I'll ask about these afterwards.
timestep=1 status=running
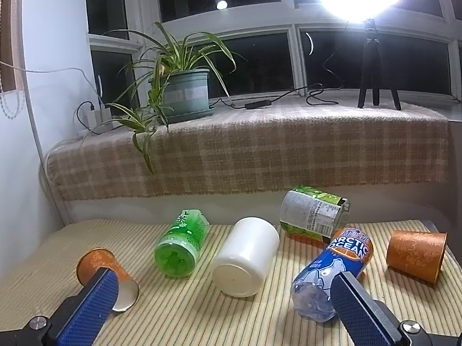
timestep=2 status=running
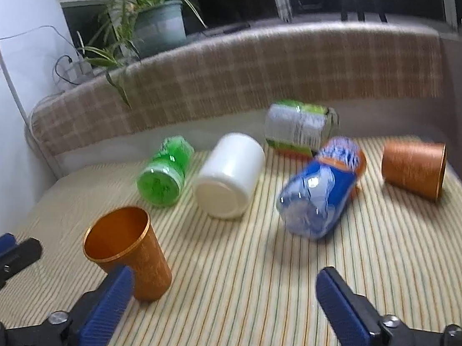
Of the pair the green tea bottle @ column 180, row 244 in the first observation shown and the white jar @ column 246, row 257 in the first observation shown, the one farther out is the green tea bottle.
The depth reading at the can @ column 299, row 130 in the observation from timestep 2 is 0.349 metres.
